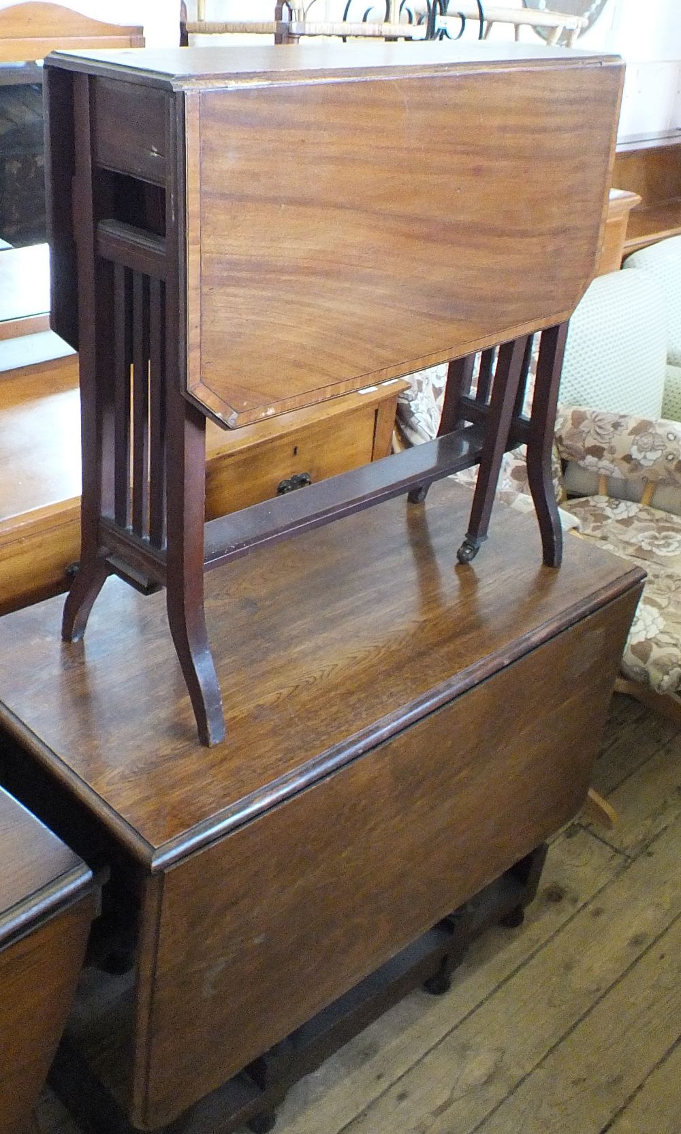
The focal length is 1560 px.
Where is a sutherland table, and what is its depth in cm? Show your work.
Location: (312, 276)
Opposite edges: (62, 627), (595, 54)
Size in pixels = √((595 - 62)² + (627 - 54)²) = 783 px
Physical size ≈ 80.7 cm
Distance = focal length · physical size / size in pixels = 1560 · 80.7 / 783 = 160.8 cm
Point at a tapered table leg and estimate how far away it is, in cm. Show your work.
Location: (189, 566)
Opposite edges: (179, 392), (203, 743)
Size in pixels = √((203 - 179)² + (743 - 392)²) = 352 px
Physical size ≈ 36.9 cm
Distance = focal length · physical size / size in pixels = 1560 · 36.9 / 352 = 163.5 cm
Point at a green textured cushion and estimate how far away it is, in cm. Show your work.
Location: (618, 347)
Opposite edges: (610, 411), (626, 272)
Size in pixels = √((626 - 610)² + (411 - 272)²) = 140 px
Physical size ≈ 27.8 cm
Distance = focal length · physical size / size in pixels = 1560 · 27.8 / 140 = 309.8 cm
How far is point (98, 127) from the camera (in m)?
1.514
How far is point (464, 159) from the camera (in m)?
1.652
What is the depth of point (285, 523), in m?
1.785
